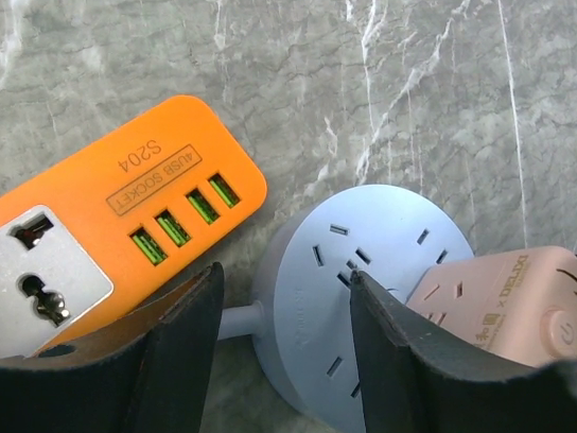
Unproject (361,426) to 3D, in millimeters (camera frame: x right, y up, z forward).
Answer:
(27, -77, 149)

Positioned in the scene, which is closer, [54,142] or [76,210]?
[76,210]

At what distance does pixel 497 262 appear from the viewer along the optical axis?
13.5 centimetres

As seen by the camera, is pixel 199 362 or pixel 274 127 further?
pixel 274 127

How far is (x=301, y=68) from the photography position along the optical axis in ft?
0.66

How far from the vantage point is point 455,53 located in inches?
9.57

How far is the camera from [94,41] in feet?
0.56

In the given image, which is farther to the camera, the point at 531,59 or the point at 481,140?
the point at 531,59

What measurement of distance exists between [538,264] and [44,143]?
174 millimetres

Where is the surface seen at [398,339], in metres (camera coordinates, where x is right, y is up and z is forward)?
(0.023, -0.025, 0.085)

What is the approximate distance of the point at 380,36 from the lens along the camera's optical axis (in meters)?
0.23

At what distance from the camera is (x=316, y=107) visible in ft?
0.66

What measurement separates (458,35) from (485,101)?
0.140ft

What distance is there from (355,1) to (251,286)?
161 millimetres

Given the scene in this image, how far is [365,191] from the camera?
0.17m

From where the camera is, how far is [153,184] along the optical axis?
13.6 centimetres

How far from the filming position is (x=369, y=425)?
4.25 inches

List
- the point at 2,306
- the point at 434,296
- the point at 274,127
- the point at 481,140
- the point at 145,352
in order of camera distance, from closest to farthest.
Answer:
the point at 145,352
the point at 2,306
the point at 434,296
the point at 274,127
the point at 481,140

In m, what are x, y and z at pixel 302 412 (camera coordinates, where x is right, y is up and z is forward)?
(0.006, -0.078, 0.163)

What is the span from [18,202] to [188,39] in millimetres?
102

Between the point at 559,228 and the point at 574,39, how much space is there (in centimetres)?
14.5

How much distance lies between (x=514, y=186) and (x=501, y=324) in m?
0.15

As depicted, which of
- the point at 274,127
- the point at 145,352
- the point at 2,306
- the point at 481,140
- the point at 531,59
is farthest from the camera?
the point at 531,59
